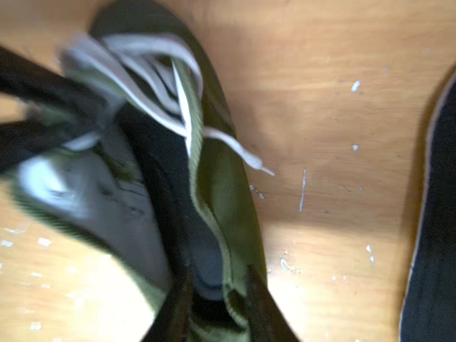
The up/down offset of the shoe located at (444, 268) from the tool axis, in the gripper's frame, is 3.0 centimeters down.
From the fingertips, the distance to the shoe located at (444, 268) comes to 16.2 centimeters.
